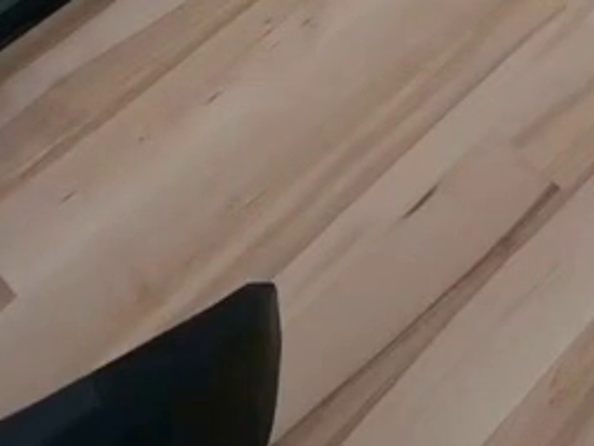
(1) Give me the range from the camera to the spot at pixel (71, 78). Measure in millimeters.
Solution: 396
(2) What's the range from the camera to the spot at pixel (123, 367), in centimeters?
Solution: 8.2
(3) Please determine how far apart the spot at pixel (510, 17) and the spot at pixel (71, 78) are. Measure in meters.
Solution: 0.221
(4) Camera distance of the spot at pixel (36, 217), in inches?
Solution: 14.6
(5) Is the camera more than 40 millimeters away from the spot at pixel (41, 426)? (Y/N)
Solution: Y
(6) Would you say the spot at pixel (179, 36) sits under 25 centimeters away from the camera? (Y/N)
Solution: N
